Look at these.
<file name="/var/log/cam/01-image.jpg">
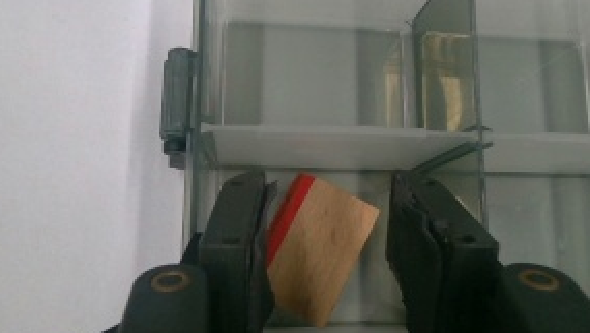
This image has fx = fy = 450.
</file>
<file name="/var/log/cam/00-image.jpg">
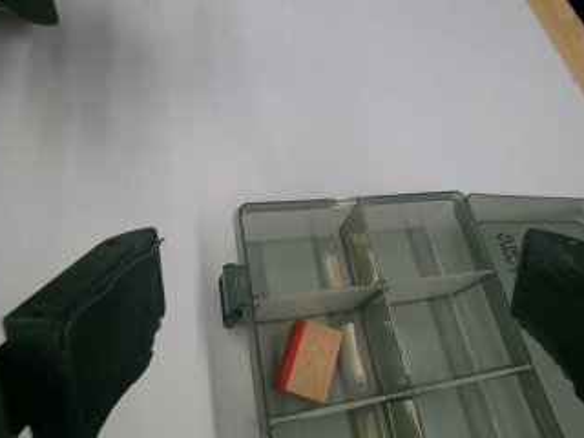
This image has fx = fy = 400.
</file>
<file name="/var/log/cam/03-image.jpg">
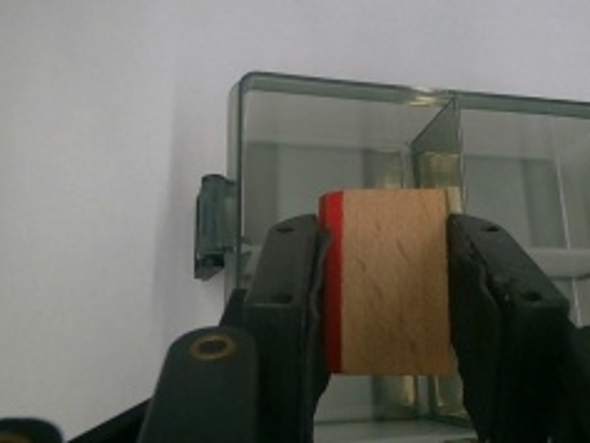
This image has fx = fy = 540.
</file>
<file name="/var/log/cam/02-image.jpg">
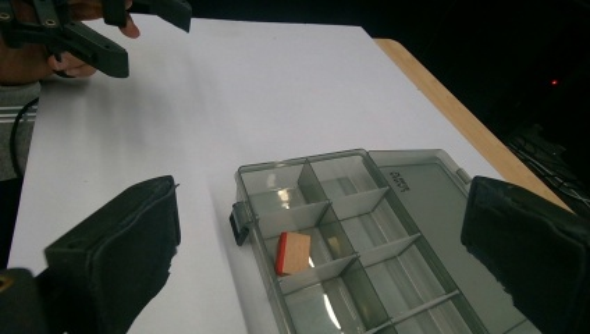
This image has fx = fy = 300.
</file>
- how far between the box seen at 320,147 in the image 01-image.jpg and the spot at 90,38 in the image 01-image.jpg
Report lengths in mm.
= 82
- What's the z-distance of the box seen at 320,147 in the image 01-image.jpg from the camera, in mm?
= 112
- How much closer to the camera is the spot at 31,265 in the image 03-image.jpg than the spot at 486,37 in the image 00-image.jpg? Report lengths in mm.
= 206
